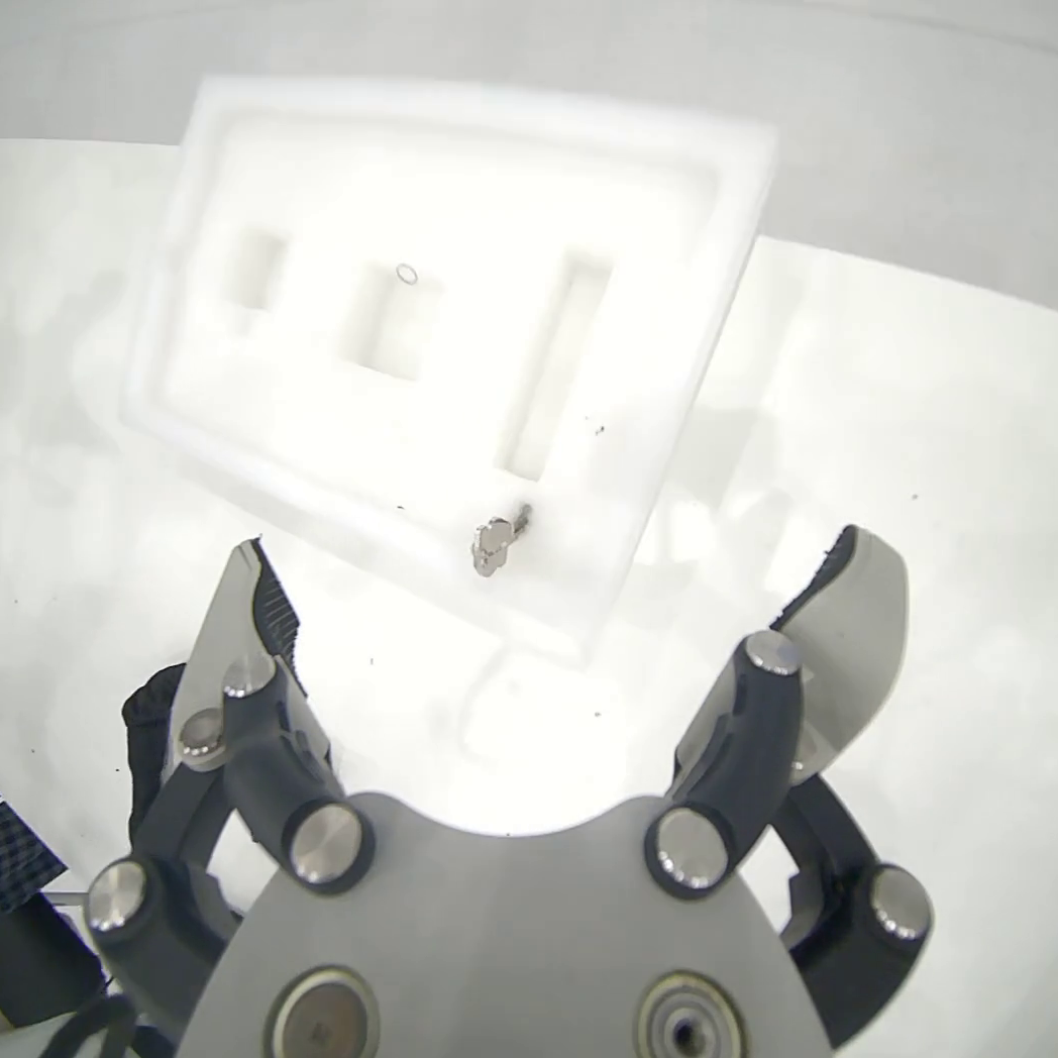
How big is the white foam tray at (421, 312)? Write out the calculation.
Actual span ≈ 24.6 cm
Edges: (366, 567), (496, 89)
Span in the image = √((496 − 366)² + (567 − 89)²) = 495 px
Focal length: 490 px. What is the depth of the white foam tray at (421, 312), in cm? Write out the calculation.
Depth = focal length × actual span ÷ span in the image = 490 × 24.6 ÷ 495 = 24.4 cm
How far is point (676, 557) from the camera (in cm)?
22.8
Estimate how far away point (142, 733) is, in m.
0.318
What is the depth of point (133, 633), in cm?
34.7
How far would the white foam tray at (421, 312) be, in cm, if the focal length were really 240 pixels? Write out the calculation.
Depth = focal length × actual span ÷ span in the image = 240 × 24.6 ÷ 495 = 11.9 cm
